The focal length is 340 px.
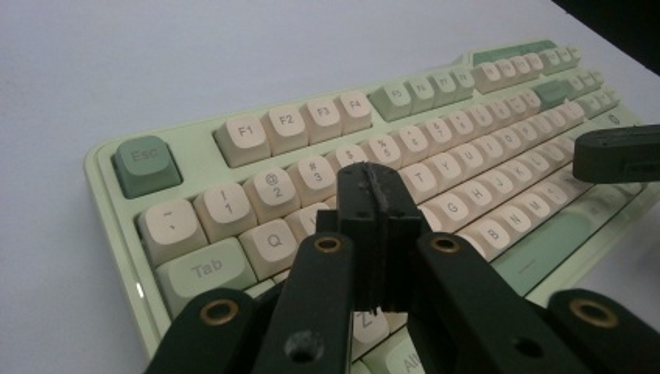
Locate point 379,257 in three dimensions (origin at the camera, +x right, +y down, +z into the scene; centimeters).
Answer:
(1.1, 1.6, 7.7)

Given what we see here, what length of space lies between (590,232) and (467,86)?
4.06 inches

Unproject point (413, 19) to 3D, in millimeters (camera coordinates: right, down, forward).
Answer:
(80, -161, 323)

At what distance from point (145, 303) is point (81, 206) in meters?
0.067

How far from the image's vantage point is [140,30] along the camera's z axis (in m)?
0.212

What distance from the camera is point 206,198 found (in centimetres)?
11.6

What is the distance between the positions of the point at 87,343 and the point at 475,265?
5.01 inches

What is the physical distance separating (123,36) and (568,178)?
27.6 cm

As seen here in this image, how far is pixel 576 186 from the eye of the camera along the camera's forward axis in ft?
0.616

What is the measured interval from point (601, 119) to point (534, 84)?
5.9 centimetres

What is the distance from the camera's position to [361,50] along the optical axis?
266 millimetres

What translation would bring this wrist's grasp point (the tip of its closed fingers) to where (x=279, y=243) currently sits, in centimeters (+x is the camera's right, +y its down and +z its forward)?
(-2.8, 1.8, 0.7)

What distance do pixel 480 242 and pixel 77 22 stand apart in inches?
10.06

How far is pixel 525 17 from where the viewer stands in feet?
1.331

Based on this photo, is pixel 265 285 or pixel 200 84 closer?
pixel 265 285

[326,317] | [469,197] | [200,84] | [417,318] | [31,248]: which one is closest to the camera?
[326,317]

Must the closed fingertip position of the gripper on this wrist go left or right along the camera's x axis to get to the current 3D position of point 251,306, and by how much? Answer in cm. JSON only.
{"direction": "left", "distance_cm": 2.4}

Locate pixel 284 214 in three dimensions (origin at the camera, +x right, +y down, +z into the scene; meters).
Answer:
(-0.018, 0.010, 0.129)

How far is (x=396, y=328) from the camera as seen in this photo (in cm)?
11.5

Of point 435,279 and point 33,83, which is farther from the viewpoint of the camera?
point 33,83

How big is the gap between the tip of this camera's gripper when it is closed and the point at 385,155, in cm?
4.9

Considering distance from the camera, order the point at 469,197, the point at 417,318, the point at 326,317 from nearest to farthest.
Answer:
1. the point at 326,317
2. the point at 417,318
3. the point at 469,197

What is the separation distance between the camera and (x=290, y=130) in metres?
0.143

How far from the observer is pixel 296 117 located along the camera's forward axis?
0.147 m

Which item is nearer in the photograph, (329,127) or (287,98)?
(329,127)

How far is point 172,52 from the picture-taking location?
0.208m

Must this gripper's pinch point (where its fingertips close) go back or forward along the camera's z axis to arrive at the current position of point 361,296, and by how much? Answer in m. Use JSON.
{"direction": "back", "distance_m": 0.034}
